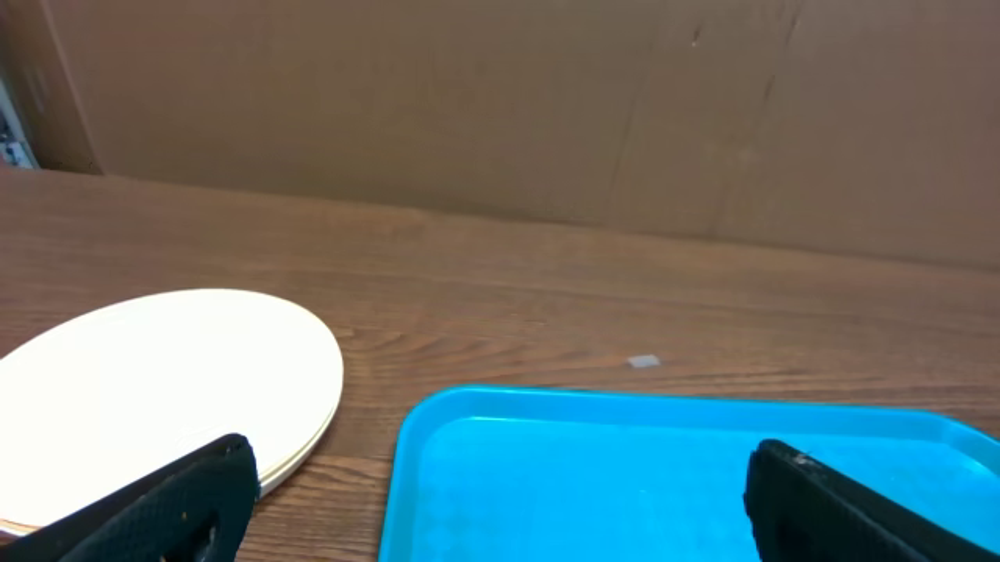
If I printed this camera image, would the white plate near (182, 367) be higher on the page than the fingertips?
Yes.
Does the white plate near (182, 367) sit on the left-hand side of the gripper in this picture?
Yes
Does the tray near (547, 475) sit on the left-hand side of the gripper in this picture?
No
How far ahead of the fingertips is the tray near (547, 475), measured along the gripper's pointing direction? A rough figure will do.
15 cm.
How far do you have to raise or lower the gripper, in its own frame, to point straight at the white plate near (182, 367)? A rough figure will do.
12 cm down.
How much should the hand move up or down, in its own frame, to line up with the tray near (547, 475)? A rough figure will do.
16 cm down.
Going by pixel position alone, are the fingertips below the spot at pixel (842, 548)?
No.
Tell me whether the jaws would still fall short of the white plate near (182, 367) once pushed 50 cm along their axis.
No
